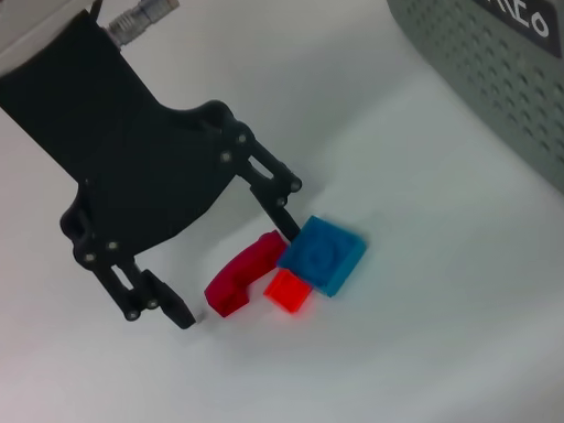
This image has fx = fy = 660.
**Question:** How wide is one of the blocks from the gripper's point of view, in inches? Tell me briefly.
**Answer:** Best guess: 0.7 in.

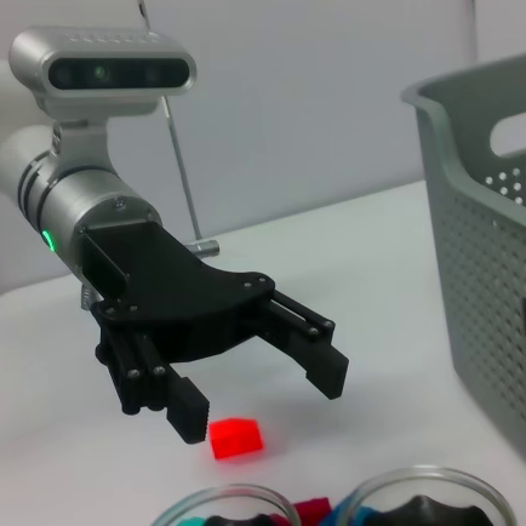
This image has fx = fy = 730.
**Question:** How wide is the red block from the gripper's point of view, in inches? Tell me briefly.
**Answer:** Best guess: 0.9 in.

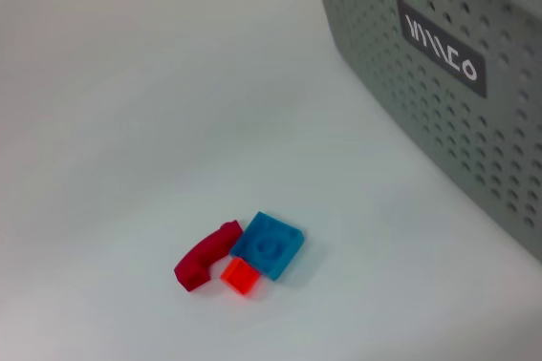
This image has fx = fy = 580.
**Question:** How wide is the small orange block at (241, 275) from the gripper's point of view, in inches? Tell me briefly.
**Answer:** Best guess: 0.8 in.

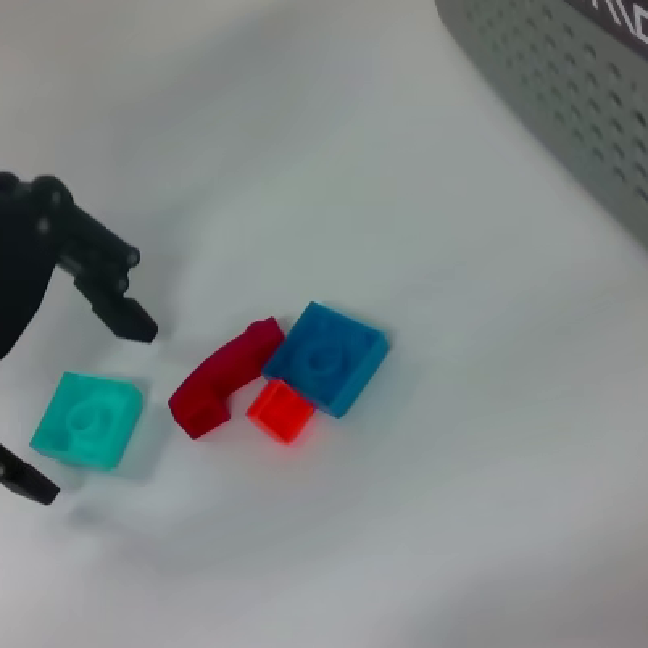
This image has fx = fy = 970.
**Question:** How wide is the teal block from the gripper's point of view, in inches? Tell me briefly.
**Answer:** Best guess: 1.3 in.

